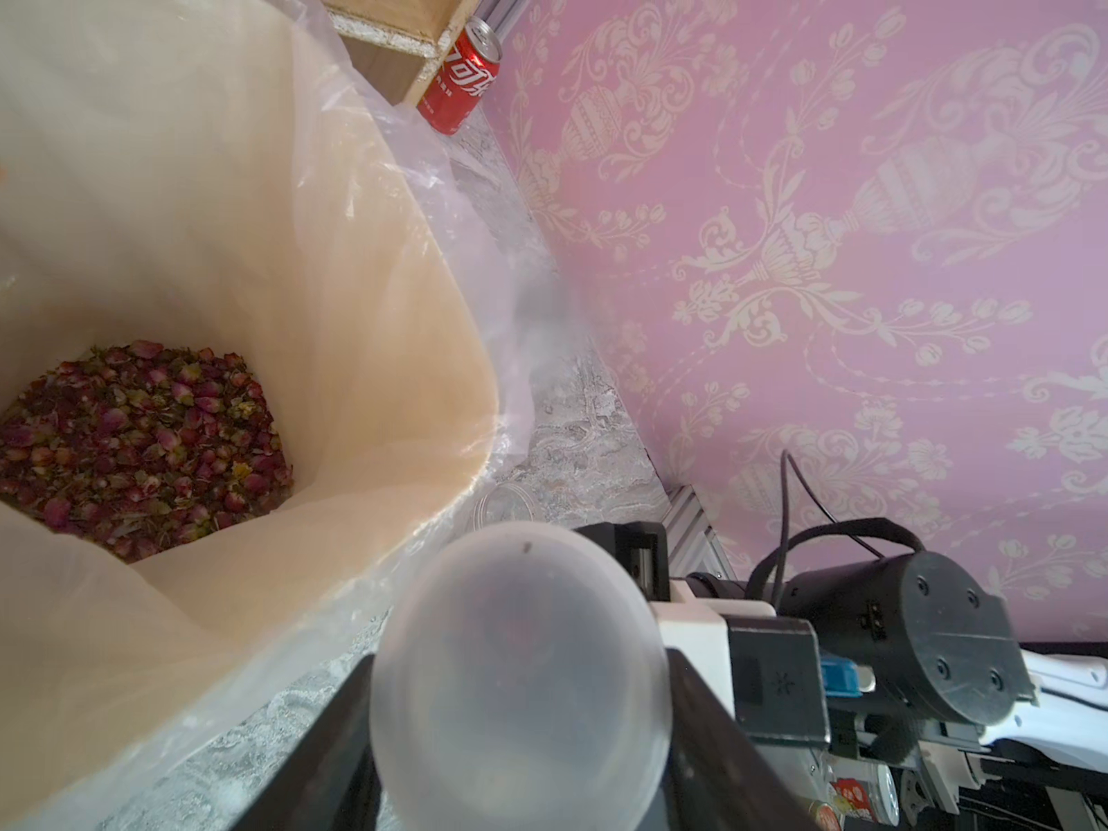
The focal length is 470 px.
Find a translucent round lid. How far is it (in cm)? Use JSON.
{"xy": [573, 763], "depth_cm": 7.8}
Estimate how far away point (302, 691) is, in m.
0.350
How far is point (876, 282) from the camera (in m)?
0.531
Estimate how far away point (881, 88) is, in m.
0.474
